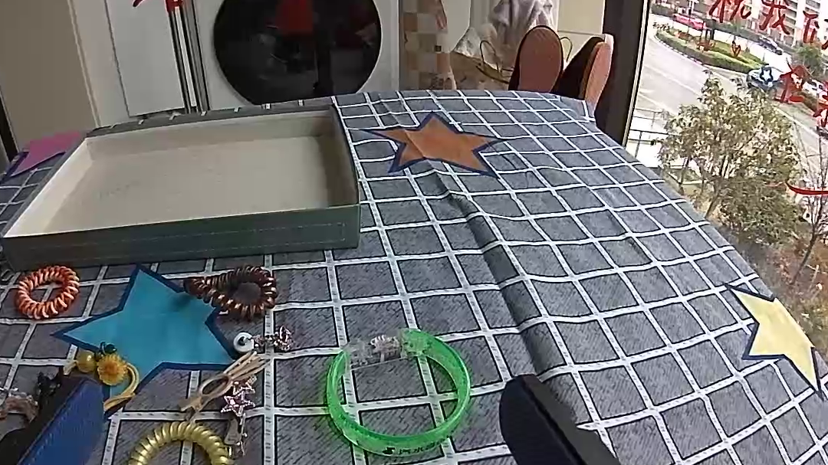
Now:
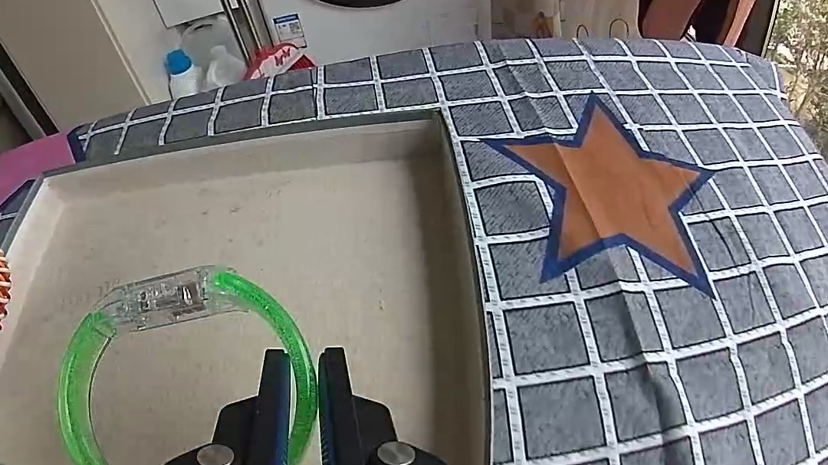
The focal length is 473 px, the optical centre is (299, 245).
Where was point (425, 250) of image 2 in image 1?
[325, 162]
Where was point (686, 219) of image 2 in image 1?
[483, 154]
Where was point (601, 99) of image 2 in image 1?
[437, 113]
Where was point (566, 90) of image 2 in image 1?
[415, 111]
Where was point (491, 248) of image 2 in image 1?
[360, 163]
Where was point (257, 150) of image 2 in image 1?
[226, 126]
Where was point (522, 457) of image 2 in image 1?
[381, 224]
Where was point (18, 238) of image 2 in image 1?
[69, 161]
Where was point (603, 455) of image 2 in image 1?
[429, 224]
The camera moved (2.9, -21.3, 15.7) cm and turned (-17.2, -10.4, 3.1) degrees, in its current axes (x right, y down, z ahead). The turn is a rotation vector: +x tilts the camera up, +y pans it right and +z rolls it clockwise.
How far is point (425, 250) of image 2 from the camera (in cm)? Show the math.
Match in image 1: (325, 162)
Lens distortion: small
Without the rotation = (325, 162) rotated by (17.2, 10.4, -3.1) degrees = (412, -7)
Parallax in y = -7 - 250 = -257 px
Pixels from centre = -7 - 245 = -252 px
Depth = (focal length * move down - pixels from centre * move ahead) / parallax = (473 * (-21.3) - (-252) * 15.7) / (-257) = (-10074.9 - (-3956.4)) / (-257) = -6118.5 / (-257) = 23.8 cm
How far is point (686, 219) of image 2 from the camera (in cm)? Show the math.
Match in image 1: (483, 154)
Lens distortion: too large to triangulate
Depth: about 20.3 cm
